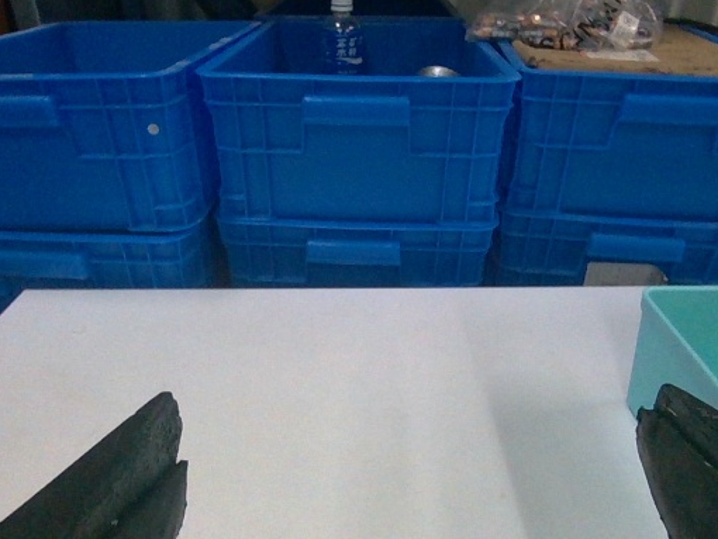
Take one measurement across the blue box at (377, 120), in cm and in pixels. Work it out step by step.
Actual size ≈ 28.8 cm
Endpoints: (214, 119), (502, 121)
Apparent size = √((502 - 214)² + (121 - 119)²) = 288 px
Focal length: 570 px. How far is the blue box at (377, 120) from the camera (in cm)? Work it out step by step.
Distance from the camera = focal length · actual size / apparent size = 570 · 28.8 / 288 = 57.0 cm
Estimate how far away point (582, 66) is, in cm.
65.0
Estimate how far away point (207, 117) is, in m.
0.597
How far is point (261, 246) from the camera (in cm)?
64.0
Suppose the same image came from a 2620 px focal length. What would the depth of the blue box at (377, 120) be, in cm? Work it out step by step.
Distance from the camera = focal length · actual size / apparent size = 2620 · 28.8 / 288 = 262.0 cm
